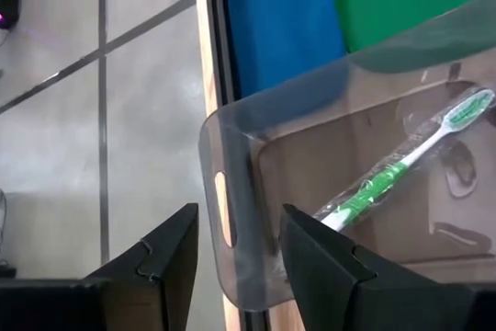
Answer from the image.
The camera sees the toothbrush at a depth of 195 millimetres.
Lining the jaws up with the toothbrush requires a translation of 154 millimetres to the right and 24 millimetres up.
